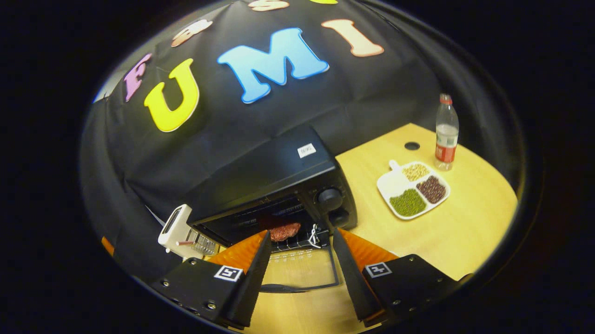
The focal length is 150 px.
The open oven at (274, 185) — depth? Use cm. 22.5 centimetres
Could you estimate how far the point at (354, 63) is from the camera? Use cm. 38.9 centimetres
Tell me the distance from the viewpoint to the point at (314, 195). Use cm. 22.3 centimetres
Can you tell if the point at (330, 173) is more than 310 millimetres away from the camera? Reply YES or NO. NO
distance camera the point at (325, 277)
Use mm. 200 millimetres
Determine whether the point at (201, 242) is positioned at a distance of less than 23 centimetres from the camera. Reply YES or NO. NO
